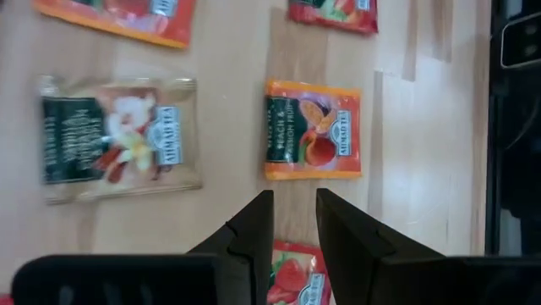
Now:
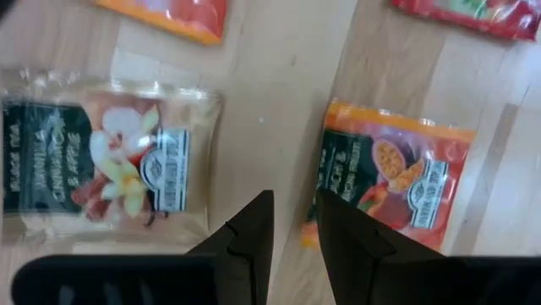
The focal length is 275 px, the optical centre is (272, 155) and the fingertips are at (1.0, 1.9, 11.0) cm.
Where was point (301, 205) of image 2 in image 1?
[261, 150]
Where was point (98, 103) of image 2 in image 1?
[109, 95]
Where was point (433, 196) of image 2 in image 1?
[346, 133]
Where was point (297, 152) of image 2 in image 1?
[252, 114]
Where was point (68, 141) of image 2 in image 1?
[89, 124]
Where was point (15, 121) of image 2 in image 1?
[49, 113]
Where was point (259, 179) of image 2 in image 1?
[229, 135]
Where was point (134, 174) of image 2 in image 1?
[142, 141]
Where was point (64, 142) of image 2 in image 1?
[87, 124]
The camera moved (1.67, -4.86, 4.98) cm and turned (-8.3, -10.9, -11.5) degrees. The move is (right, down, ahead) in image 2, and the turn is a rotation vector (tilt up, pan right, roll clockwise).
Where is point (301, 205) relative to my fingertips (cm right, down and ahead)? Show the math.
In image 1: (261, 150)
Lens distortion: small
With the camera's turn undone = (261, 150) rotated by (8.3, 10.9, 11.5) degrees = (319, 113)
Disparity in y = 113 - 205 = -92 px
Pixels from centre = 113 - 155 = -42 px
Depth = (focal length · move down - pixels from centre · move ahead) / disparity = (275 · (-4.86) - (-42) · 4.98) / (-92) = (-1336.5 - (-209.16)) / (-92) = -1127.34 / (-92) = 12.3 cm
Right of the camera = (x - centre x) · depth / focal length = (301 - 272) · 12.3 / 275 = 1.3 cm
Down from the camera = (y - centre y) · depth / focal length = (205 - 155) · 12.3 / 275 = 2.2 cm
Offset = (right, down, depth) - fingertips = (1.3, 2.2, 12.3) - (1.0, 1.9, 11.0) = (0.3, 0.3, 1.3) cm
Between the fingers? maybe
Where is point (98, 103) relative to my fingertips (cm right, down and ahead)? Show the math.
In image 1: (109, 95)
Lens distortion: small
With the camera's turn undone = (109, 95) rotated by (8.3, 10.9, 11.5) degrees = (185, 33)
Disparity in x = 185 - 98 = 87 px
Pixels from centre = 185 - 272 = -87 px
Depth = (focal length · move right - pixels from centre · move ahead) / disparity = (275 · 1.67 - (-87) · 4.98) / 87 = (459.25 - (-433.26)) / 87 = 892.51 / 87 = 10.3 cm
Right of the camera = (x - centre x) · depth / focal length = (98 - 272) · 10.3 / 275 = -6.5 cm
Down from the camera = (y - centre y) · depth / focal length = (103 - 155) · 10.3 / 275 = -1.9 cm
Offset = (right, down, depth) - fingertips = (-6.5, -1.9, 10.3) - (1.0, 1.9, 11.0) = (-7.5, -3.8, -0.7) cm
Between the fingers? no
